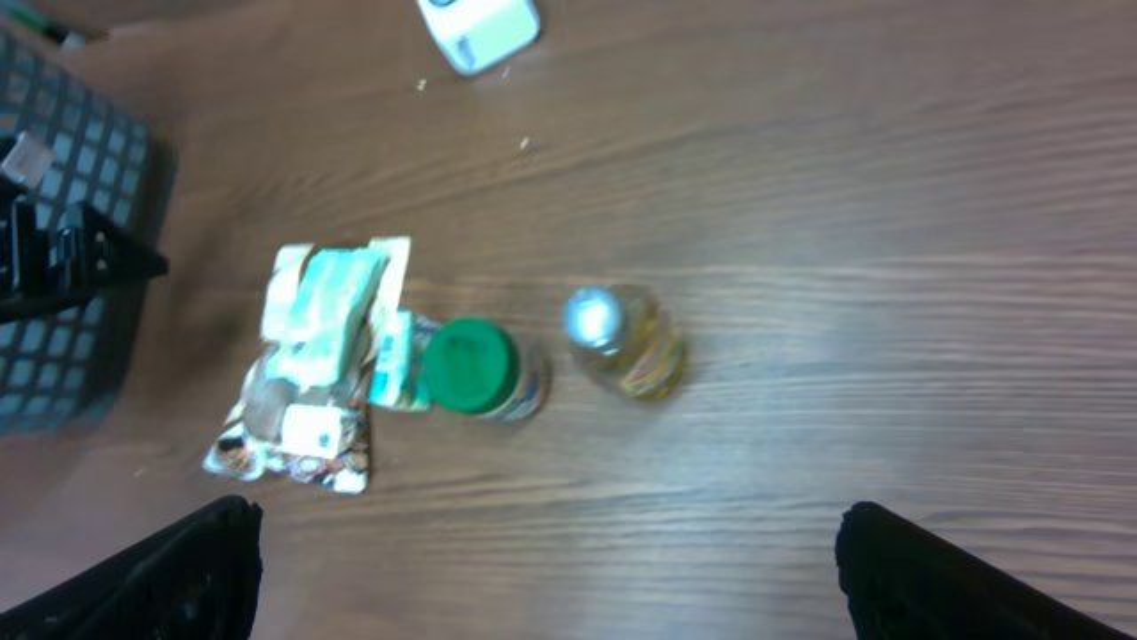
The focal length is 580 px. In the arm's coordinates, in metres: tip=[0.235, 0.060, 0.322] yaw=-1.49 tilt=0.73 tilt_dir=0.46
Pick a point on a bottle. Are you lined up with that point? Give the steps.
Bottle: at (626, 336)
Where the gripper would land if lowered vertically: (713, 475)
Error right in the picture ≈ -0.030 m
Error up in the picture ≈ 0.073 m
Picture right, in the arm's axes = (cos(yaw), sin(yaw)) = (cos(-1.49), sin(-1.49)) = (0.081, -0.997)
Picture up, in the arm's axes = (-sin(yaw), cos(yaw)) = (0.997, 0.081)
Move = error right · picture right + error up · picture up = -0.030 · (0.081, -0.997) + 0.073 · (0.997, 0.081) = (0.070, 0.036) m
New position = tip + move = (0.235, 0.060) + (0.070, 0.036) = (0.305, 0.096) m
Length of the move = √(0.070² + 0.036²) = 0.079 m
Lined up (within 0.02 m)? 0.079 ≥ 0.02, so no
